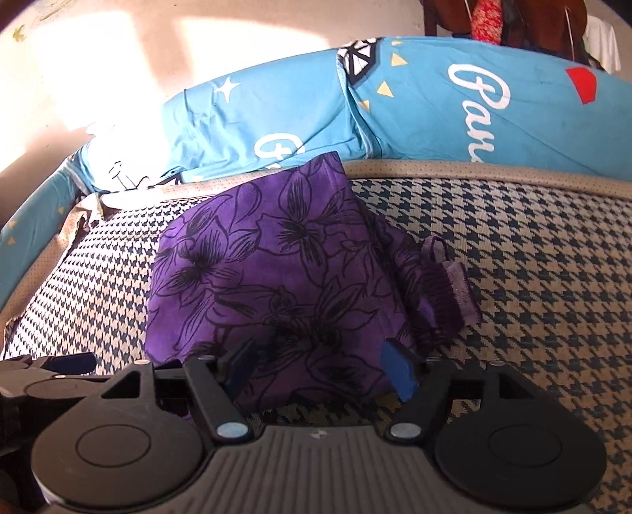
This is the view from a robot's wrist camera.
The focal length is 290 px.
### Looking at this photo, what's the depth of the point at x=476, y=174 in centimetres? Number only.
31.5

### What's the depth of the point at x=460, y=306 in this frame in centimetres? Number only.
19.2

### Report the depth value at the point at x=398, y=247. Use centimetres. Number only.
24.1

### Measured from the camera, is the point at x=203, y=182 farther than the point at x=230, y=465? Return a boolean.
True

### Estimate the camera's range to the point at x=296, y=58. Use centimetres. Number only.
33.4

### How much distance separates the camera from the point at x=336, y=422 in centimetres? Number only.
19.6

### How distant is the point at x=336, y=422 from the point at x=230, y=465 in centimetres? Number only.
17.0

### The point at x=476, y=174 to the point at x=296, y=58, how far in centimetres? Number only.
29.1

